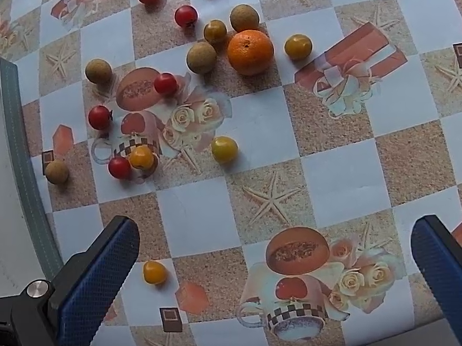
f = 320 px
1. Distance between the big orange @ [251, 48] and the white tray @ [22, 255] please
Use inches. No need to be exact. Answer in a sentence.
Between the big orange @ [251, 48] and the white tray @ [22, 255], the distance is 13 inches.
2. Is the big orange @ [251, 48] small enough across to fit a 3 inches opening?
Yes
